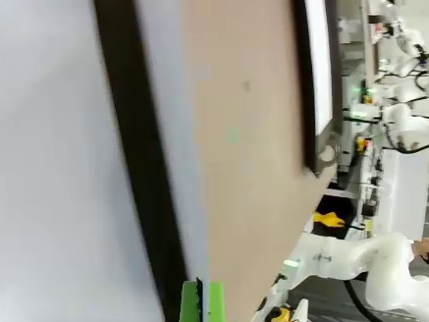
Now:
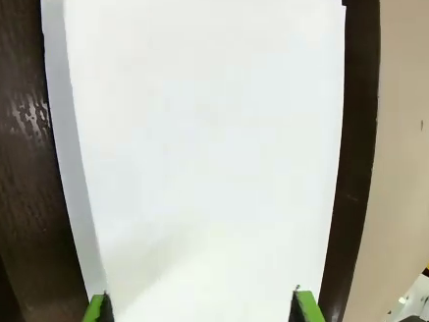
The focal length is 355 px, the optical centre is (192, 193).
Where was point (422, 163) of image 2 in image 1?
[261, 125]
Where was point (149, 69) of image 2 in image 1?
out of view
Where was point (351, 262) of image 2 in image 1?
[178, 255]
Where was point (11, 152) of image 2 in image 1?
out of view
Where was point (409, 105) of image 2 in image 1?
[224, 67]
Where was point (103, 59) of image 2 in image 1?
out of view
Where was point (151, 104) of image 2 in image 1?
out of view
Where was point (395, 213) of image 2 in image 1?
[237, 185]
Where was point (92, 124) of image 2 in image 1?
out of view
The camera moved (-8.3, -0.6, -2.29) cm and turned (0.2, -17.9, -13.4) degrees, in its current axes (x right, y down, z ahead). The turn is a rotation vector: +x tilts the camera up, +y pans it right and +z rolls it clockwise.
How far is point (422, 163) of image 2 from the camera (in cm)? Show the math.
Match in image 1: (261, 125)
Lens distortion: too large to triangulate
Estimated depth ≈ 43.4 cm
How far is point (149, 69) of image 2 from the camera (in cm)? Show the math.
Match in image 1: out of view, so can't triangulate
Estimated depth ≈ 15.9 cm
